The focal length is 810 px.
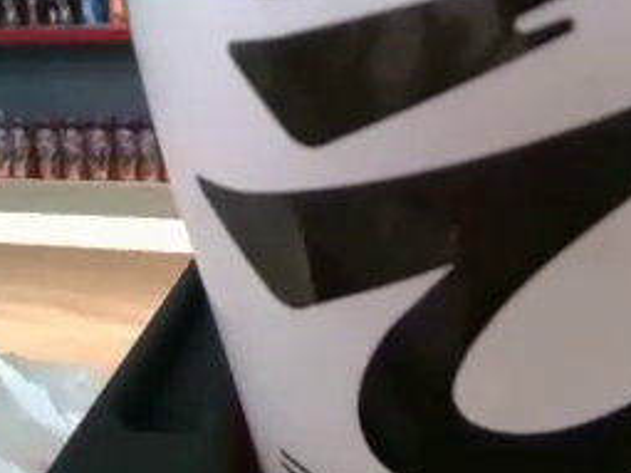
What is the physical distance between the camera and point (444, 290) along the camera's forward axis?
0.190 feet

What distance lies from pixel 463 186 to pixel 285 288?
1.8cm

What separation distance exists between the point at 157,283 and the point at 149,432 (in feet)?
1.758

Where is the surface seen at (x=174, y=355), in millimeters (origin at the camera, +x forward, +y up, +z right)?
(97, -14, -16)

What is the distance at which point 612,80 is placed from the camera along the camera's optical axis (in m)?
0.048

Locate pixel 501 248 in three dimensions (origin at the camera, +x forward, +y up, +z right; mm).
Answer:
(55, -1, 13)

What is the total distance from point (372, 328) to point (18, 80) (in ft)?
7.291

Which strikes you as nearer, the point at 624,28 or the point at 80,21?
the point at 624,28

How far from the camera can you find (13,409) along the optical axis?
1.210 feet

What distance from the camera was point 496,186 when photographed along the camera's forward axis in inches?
2.07

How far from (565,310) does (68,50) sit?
214.1 cm

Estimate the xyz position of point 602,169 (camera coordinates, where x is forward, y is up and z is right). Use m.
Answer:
(0.051, 0.004, 0.019)

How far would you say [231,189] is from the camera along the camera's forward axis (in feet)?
0.206

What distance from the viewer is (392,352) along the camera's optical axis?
63mm

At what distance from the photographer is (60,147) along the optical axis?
1.934 m

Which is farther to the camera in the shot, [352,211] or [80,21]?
[80,21]

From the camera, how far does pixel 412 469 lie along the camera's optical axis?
0.226ft

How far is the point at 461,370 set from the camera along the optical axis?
62 mm

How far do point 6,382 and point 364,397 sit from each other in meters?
0.333

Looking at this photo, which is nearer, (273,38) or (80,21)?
(273,38)

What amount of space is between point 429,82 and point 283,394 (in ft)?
0.112
